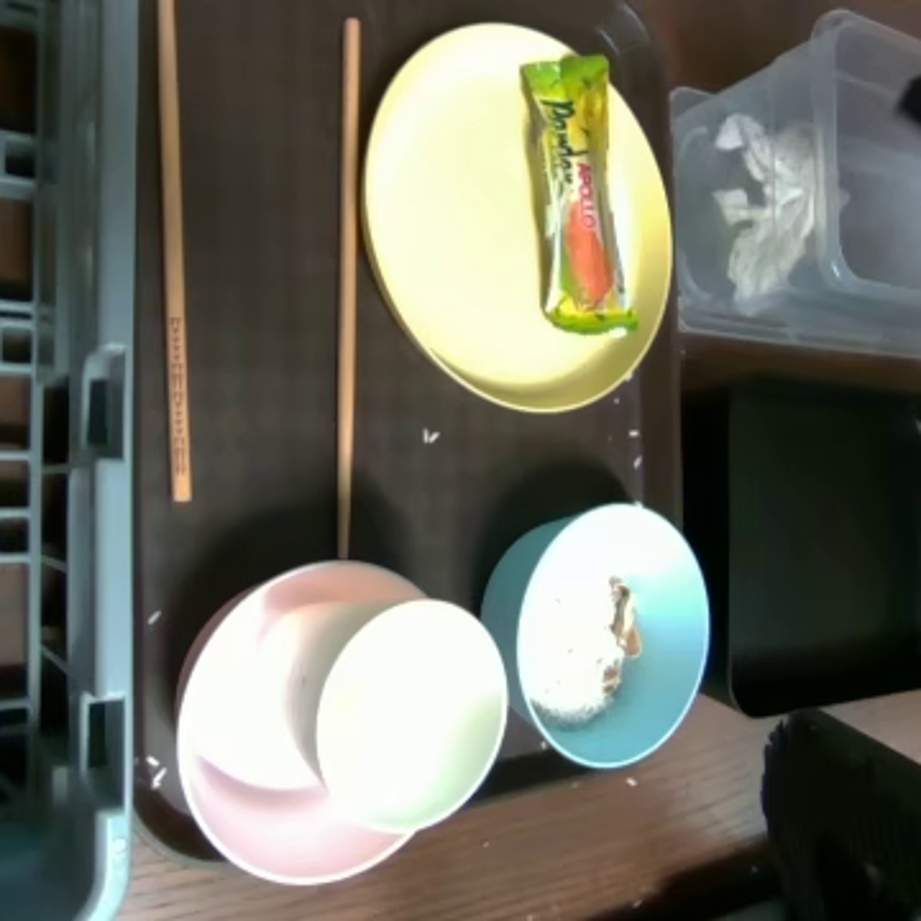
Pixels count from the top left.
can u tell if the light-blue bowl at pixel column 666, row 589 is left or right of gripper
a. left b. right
b
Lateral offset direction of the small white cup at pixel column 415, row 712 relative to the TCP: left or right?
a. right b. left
a
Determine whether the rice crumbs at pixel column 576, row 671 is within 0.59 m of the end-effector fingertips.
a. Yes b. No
a
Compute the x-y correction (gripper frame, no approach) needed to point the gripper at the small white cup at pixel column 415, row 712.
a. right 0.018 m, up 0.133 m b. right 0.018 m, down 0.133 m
b
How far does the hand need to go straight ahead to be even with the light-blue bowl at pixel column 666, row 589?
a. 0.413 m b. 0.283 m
b
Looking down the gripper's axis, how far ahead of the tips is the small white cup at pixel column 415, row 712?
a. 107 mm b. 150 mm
b
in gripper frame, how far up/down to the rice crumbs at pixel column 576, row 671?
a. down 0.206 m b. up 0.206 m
a
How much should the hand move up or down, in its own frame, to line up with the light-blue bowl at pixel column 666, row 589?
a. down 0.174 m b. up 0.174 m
a
